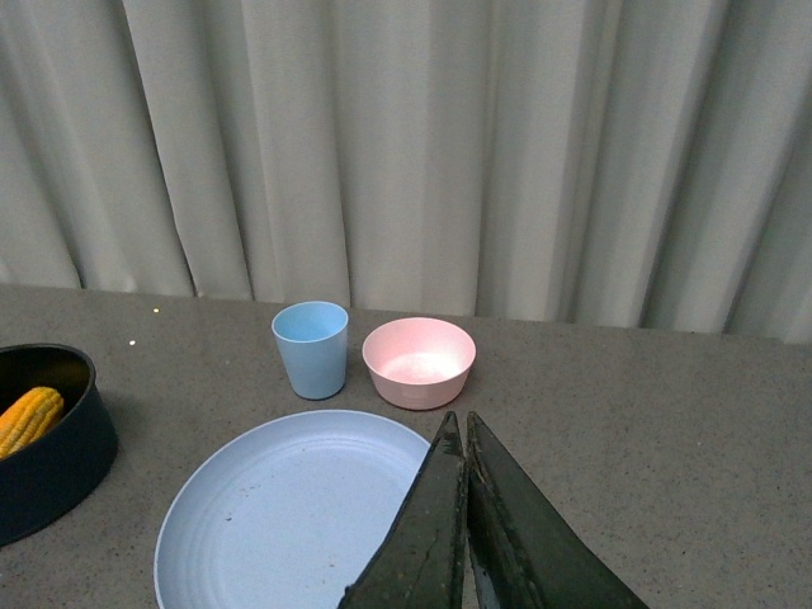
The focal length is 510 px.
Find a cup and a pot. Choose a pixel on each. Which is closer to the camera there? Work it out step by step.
Cup: pixel (311, 349), depth ≈ 48.7 cm
Pot: pixel (45, 444), depth ≈ 38.0 cm
Comparison: 38.0 < 48.7
Closer to the camera: pot
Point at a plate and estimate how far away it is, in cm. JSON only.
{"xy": [286, 509], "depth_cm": 41.3}
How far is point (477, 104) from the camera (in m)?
0.56
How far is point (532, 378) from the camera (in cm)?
56.5
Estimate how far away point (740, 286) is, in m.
0.64
